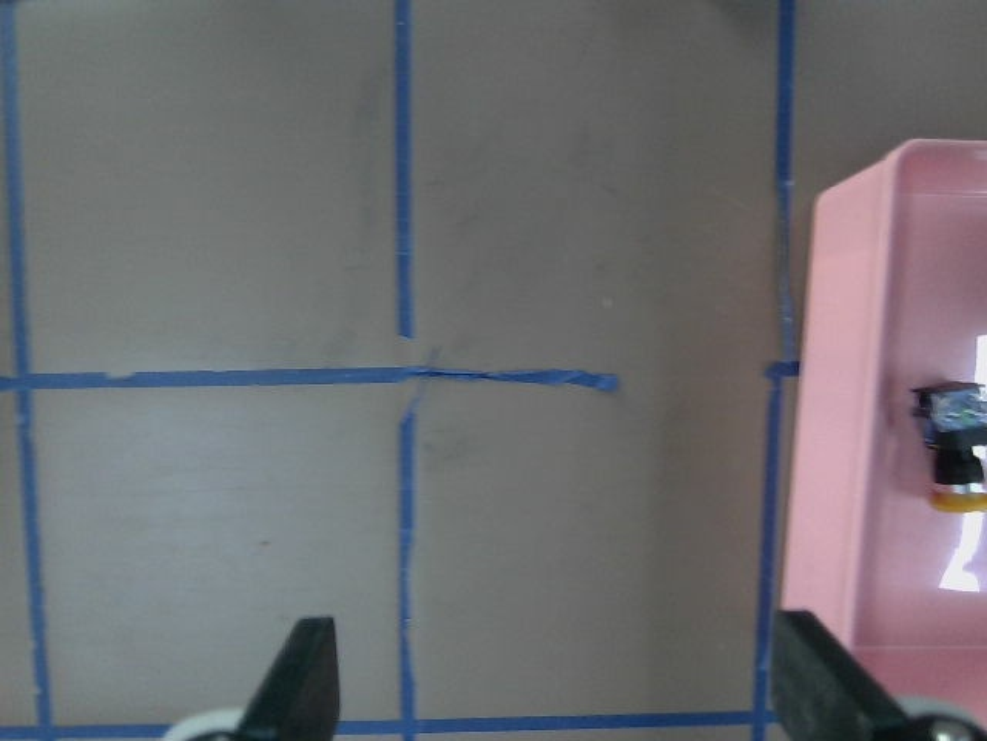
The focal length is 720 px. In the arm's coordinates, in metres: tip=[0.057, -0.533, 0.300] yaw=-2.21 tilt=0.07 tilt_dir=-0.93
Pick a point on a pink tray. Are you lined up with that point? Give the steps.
Pink tray: at (889, 570)
Where the gripper would land: (511, 444)
Error right in the picture ≈ 0.248 m
Error up in the picture ≈ -0.089 m
Picture right, in the arm's axes = (cos(yaw), sin(yaw)) = (cos(-2.21), sin(-2.21)) = (-0.597, -0.803)
Picture up, in the arm's axes = (-sin(yaw), cos(yaw)) = (0.803, -0.597)
Move = error right · picture right + error up · picture up = 0.248 · (-0.597, -0.803) + (-0.089) · (0.803, -0.597) = (-0.220, -0.146) m
Goal = tip + move = (0.057, -0.533) + (-0.220, -0.146) = (-0.163, -0.679) m
Distance to move = √((-0.220)² + (-0.146)²) = 0.264 m
Lined up (within 0.02 m)? 0.264 ≥ 0.02, so no
